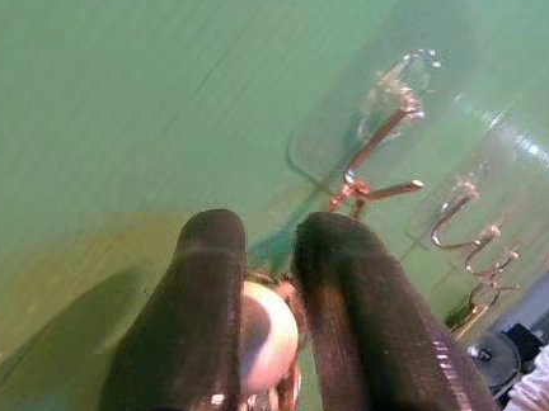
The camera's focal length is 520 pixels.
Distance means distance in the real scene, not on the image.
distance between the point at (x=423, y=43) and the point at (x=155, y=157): 80mm
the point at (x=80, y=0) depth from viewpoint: 71mm
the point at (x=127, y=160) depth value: 92mm
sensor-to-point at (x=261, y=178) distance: 121mm
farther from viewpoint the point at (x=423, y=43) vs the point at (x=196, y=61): the point at (x=423, y=43)
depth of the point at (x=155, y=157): 96mm
